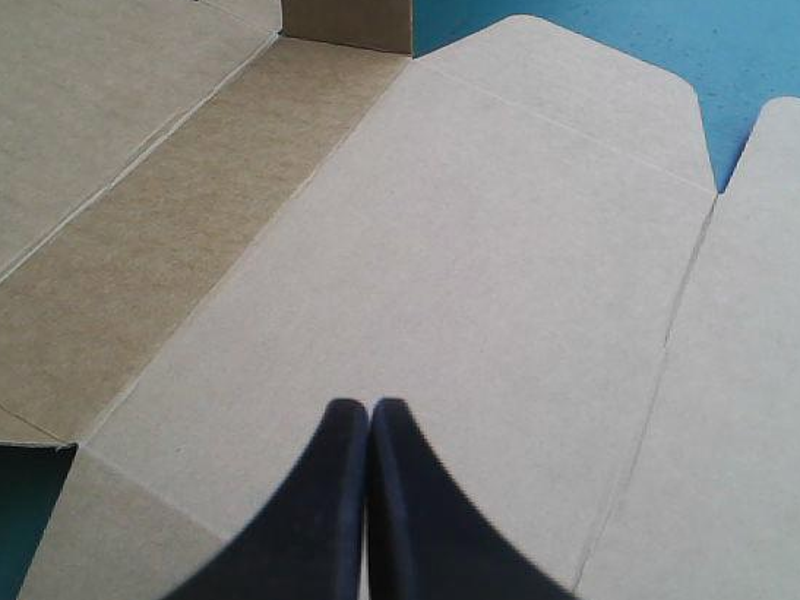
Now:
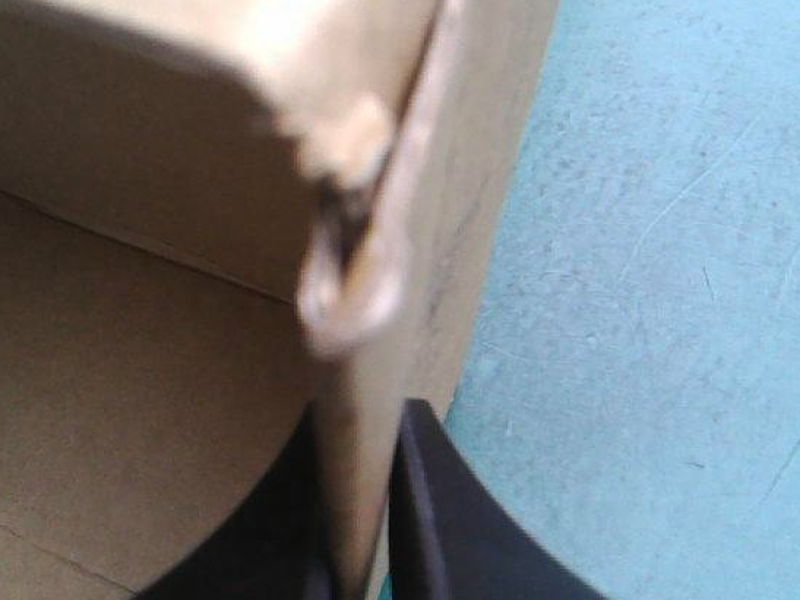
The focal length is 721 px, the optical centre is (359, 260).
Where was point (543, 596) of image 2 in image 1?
on the gripper
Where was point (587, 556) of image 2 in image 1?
[473, 245]
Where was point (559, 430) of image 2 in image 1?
[464, 191]
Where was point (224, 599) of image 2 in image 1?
on the gripper
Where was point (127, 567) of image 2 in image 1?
[198, 229]
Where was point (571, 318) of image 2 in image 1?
[477, 141]
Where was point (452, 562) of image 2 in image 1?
on the gripper
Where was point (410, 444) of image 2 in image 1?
on the gripper
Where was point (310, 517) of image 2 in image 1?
on the gripper
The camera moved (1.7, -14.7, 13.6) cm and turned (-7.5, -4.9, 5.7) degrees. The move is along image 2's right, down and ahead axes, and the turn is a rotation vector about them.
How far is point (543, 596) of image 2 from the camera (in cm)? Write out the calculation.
Match in image 1: it moves with the camera, so can't triangulate
Depth by eye ≈ 6.7 cm
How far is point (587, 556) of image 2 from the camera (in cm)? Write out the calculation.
Match in image 1: (473, 245)
Lens distortion: small
Corrected for the turn = (473, 245) rotated by (7.5, 4.9, -5.7) degrees = (532, 134)
Parallax in y = 134 - 556 = -422 px
Pixels from centre = 134 - 260 = -126 px
Depth = (focal length · move down - pixels from centre · move ahead) / parallax = (721 · (-14.7) - (-126) · 13.6) / (-422) = (-10598.7 - (-1713.6)) / (-422) = -8885.1 / (-422) = 21.1 cm
